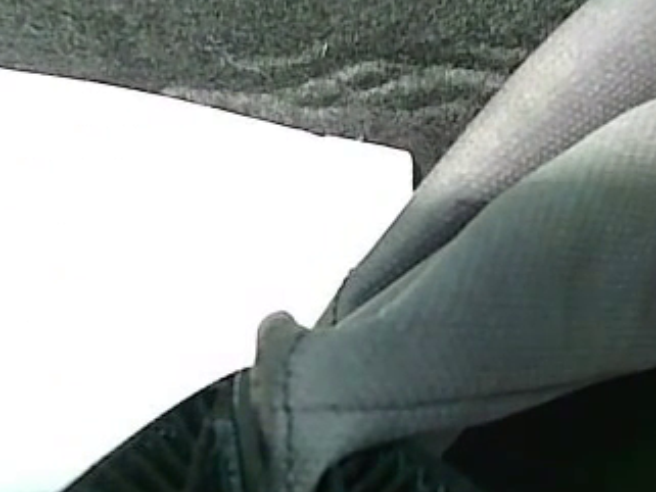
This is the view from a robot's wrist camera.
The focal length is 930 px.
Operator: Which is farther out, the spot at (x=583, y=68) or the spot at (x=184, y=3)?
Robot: The spot at (x=184, y=3) sits farther back.
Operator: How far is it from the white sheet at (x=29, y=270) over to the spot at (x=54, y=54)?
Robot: Somewhere around 1.9 in.
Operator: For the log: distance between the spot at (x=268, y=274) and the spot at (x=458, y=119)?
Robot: Somewhere around 2.2 in.
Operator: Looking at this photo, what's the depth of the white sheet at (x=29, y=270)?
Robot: Close to 8.3 in.
